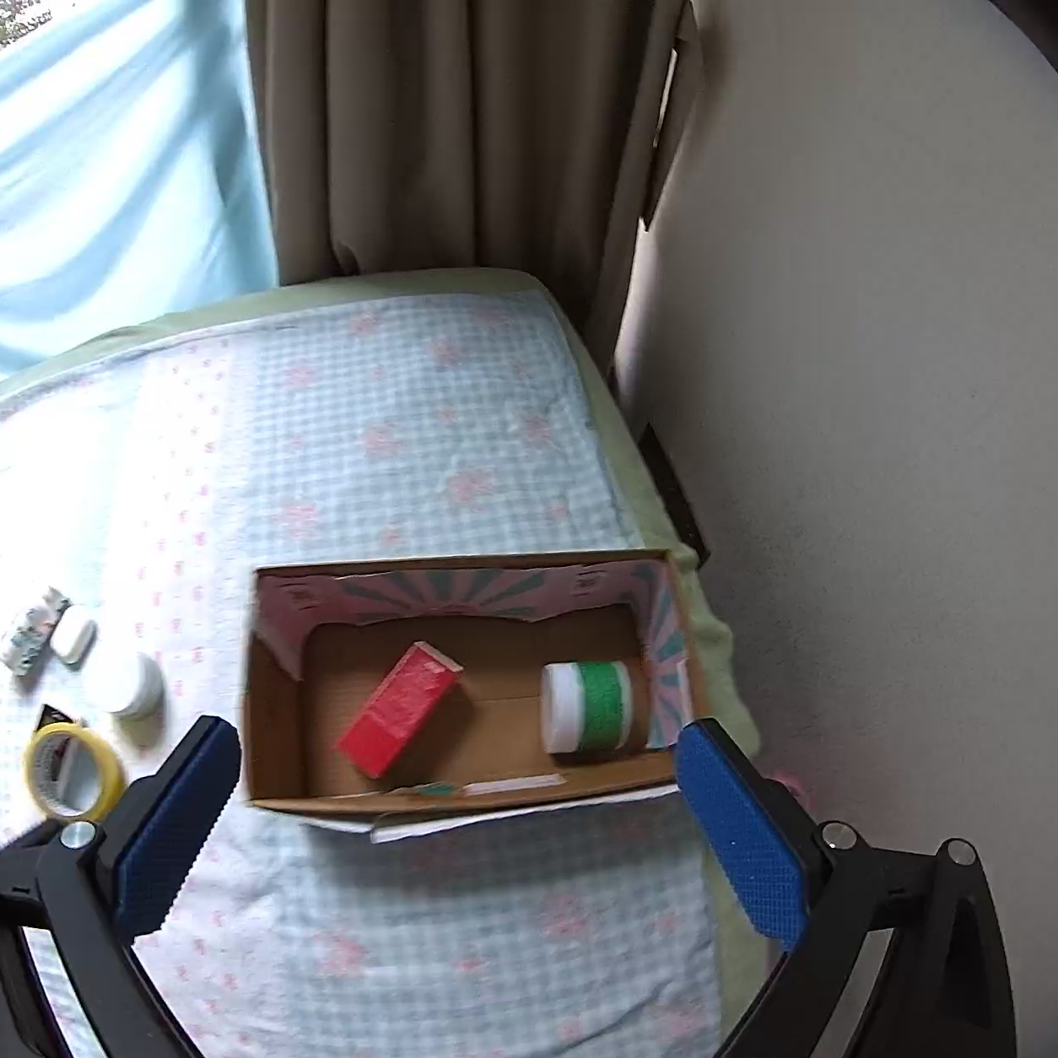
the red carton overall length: 10.7 cm.
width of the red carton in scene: 4.4 cm.
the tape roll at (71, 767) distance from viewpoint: 38.8 cm.
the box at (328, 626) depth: 44.7 cm.
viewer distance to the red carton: 39.3 cm.
